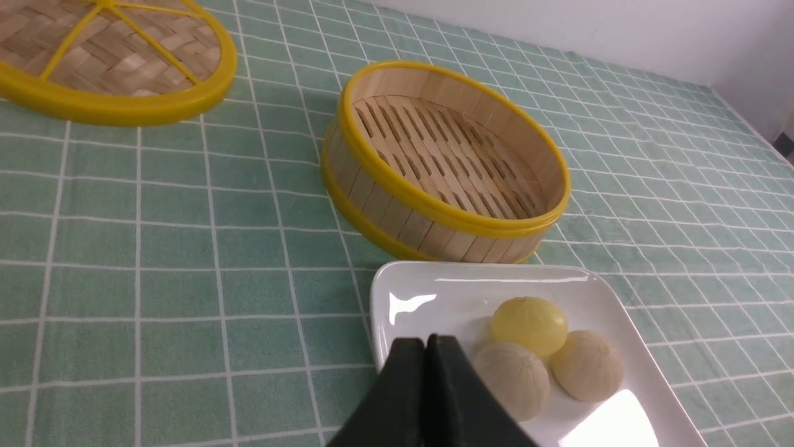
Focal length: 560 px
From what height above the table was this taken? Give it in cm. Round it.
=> 31
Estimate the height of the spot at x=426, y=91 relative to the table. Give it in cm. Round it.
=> 5
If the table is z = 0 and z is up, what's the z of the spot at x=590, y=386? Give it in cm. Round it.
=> 3
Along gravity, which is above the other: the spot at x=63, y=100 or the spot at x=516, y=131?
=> spot at x=516, y=131
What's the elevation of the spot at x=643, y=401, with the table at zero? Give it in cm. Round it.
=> 0
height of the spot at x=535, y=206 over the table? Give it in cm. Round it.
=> 3
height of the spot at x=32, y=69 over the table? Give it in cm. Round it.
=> 2
